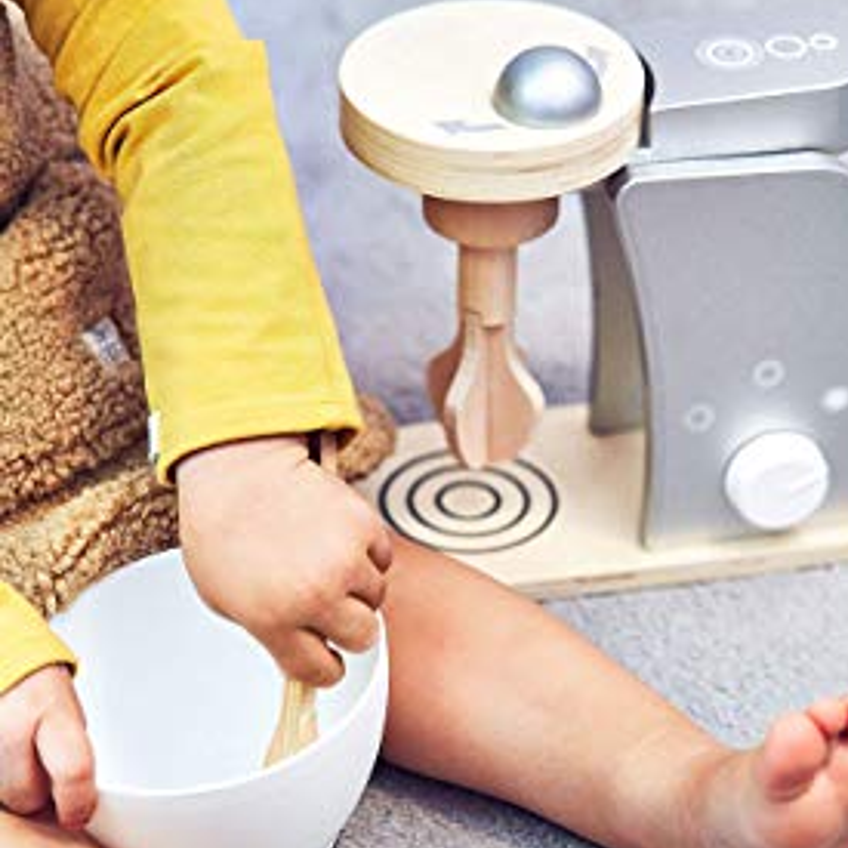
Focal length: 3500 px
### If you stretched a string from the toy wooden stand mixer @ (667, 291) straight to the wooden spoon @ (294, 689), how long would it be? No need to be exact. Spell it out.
Twenty-two centimetres.

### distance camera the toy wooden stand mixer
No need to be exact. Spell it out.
One hundred twenty centimetres.

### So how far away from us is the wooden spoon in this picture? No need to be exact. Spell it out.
One hundred seven centimetres.

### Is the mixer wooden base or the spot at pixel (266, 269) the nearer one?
The spot at pixel (266, 269).

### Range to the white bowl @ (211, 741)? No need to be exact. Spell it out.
One hundred seventeen centimetres.

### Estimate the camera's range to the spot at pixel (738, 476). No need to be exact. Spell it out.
One hundred twenty-four centimetres.

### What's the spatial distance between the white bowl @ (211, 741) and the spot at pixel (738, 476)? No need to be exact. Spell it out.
Twenty-two centimetres.

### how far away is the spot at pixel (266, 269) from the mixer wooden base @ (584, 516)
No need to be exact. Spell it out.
Twenty-three centimetres.

